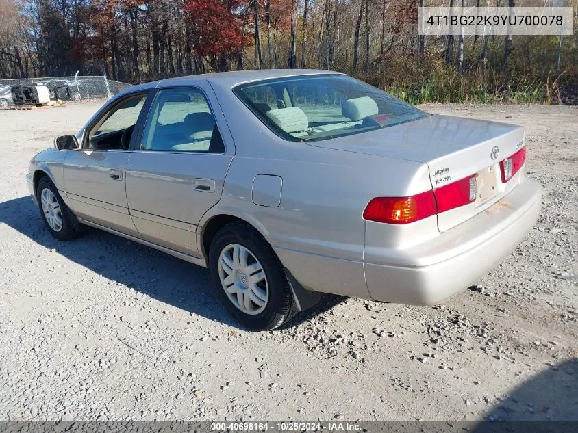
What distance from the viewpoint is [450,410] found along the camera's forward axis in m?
2.58

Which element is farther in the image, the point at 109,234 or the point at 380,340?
the point at 109,234

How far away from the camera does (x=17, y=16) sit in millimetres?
51330

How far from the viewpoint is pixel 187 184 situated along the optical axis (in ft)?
11.8

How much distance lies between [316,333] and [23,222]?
4.66 metres

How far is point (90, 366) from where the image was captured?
10.5ft

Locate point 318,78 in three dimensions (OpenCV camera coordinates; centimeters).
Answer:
(23, -112, 410)

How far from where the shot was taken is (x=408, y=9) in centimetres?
2356

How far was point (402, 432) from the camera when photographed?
97.0 inches

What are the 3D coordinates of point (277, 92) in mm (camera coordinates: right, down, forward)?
(-88, -913, 3723)

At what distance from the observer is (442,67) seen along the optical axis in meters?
17.0

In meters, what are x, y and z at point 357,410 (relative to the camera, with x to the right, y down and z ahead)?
(0.36, 1.01, 2.64)

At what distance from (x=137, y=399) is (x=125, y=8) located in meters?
38.8

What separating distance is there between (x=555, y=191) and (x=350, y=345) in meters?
3.94

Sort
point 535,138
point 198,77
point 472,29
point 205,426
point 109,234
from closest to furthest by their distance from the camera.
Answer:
point 205,426 → point 198,77 → point 109,234 → point 535,138 → point 472,29

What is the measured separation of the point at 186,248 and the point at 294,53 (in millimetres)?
23260

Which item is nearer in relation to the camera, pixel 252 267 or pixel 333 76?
pixel 252 267

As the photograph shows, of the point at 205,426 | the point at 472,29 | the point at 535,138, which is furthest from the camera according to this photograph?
the point at 472,29

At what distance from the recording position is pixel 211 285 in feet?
14.0

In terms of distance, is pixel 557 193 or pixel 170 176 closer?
pixel 170 176

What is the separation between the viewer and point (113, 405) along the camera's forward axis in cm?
282

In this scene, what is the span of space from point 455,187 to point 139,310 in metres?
2.49

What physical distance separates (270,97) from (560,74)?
49.8 feet
